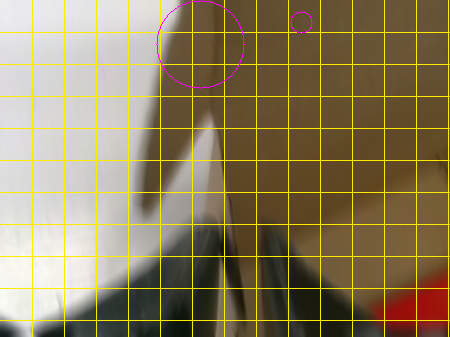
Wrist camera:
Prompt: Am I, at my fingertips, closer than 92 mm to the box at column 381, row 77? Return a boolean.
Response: true

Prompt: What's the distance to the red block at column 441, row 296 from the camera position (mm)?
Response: around 288 mm

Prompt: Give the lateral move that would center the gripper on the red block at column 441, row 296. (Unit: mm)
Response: 112 mm to the right

